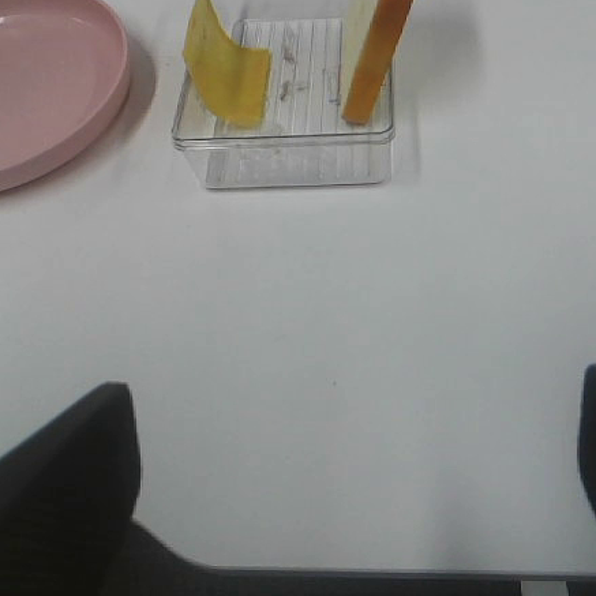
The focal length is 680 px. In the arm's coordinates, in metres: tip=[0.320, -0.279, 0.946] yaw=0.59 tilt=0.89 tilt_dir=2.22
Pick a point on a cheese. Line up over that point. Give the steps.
Cheese: at (228, 71)
Going straight down, the gripper lands at: (370, 555)
Error right in the picture ≈ -0.092 m
Error up in the picture ≈ 0.317 m
Picture right, in the arm's axes = (cos(yaw), sin(yaw)) = (cos(0.59), sin(0.59)) = (0.831, 0.556)
Picture up, in the arm's axes = (-sin(yaw), cos(yaw)) = (-0.556, 0.831)
Move = error right * picture right + error up * picture up = -0.092 * (0.831, 0.556) + 0.317 * (-0.556, 0.831) = (-0.253, 0.212) m
New position = tip + move = (0.320, -0.279) + (-0.253, 0.212) = (0.067, -0.067) m
Length of the move = sqrt((-0.253)^2 + 0.212^2) = 0.330 m
Lined up already (within 0.02 m)? 0.330 >= 0.02, so no
